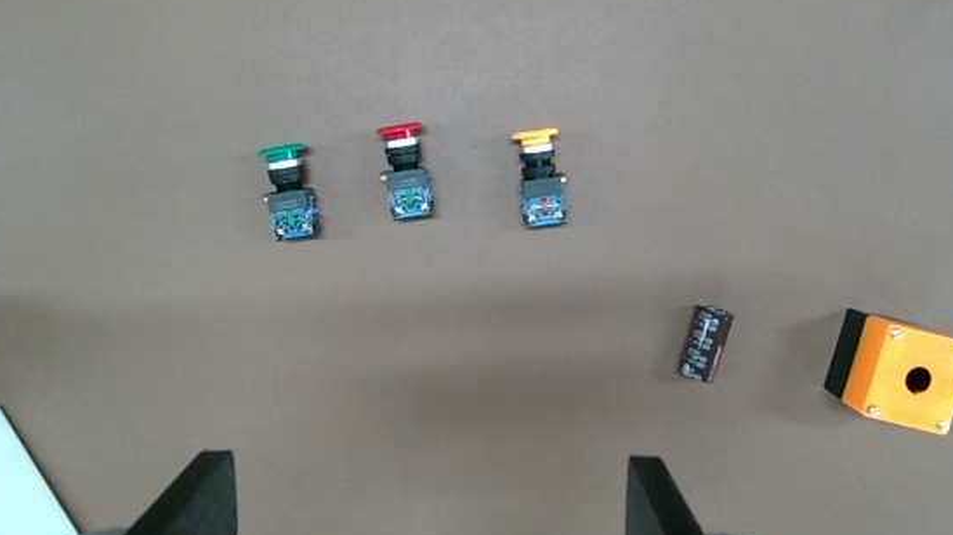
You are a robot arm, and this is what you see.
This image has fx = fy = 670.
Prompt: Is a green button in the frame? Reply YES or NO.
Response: YES

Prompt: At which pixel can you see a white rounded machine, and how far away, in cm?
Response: This photo doesn't show any white rounded machine.

